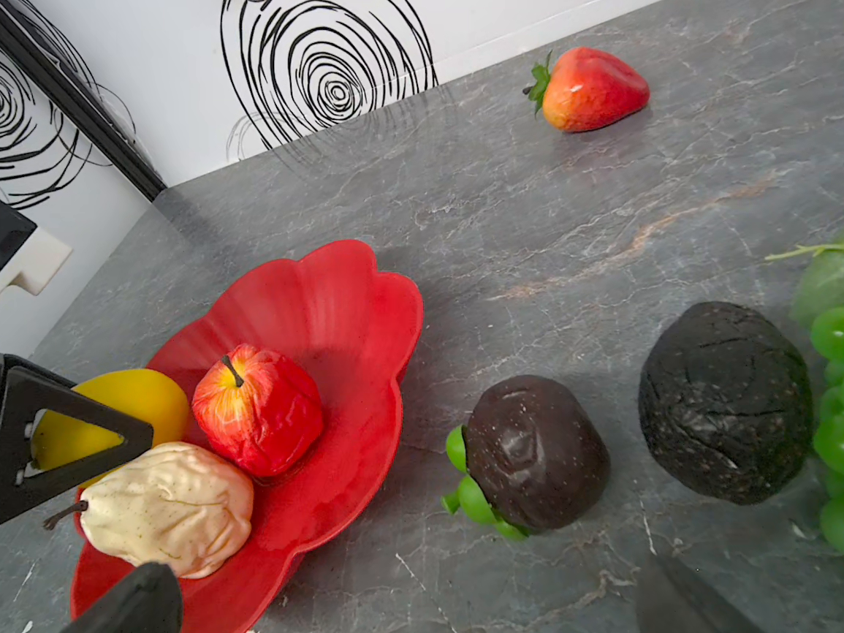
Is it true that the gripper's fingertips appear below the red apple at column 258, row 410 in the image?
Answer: Yes.
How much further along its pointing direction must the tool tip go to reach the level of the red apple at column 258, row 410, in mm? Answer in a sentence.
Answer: The remaining forward travel before the fingers are even with the red apple at column 258, row 410 is 158 millimetres.
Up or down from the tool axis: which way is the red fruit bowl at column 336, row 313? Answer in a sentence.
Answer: In the end effector's frame, the vertical direction toward the red fruit bowl at column 336, row 313 is down.
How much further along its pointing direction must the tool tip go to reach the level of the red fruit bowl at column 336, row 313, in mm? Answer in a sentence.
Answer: The remaining forward travel before the fingers are even with the red fruit bowl at column 336, row 313 is 259 millimetres.
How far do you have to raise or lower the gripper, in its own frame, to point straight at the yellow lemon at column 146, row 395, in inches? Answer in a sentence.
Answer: The up/down offset of the yellow lemon at column 146, row 395 from the tool axis, in the gripper's own frame, is 4.0 inches down.
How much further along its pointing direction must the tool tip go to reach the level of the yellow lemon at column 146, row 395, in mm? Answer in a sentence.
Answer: The remaining forward travel before the fingers are even with the yellow lemon at column 146, row 395 is 194 millimetres.
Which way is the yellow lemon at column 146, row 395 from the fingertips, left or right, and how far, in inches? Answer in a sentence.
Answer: Compared with the fingertips, the yellow lemon at column 146, row 395 sits off to the side by 6.3 inches left.
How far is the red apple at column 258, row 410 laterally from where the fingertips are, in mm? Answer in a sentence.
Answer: The lateral shift required before the jaws line up with the red apple at column 258, row 410 is 79 millimetres left.
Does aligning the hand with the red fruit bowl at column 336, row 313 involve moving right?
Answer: no
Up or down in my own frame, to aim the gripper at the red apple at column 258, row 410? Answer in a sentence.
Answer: For pointing at the red apple at column 258, row 410, the required vertical shift in the gripper frame is down.
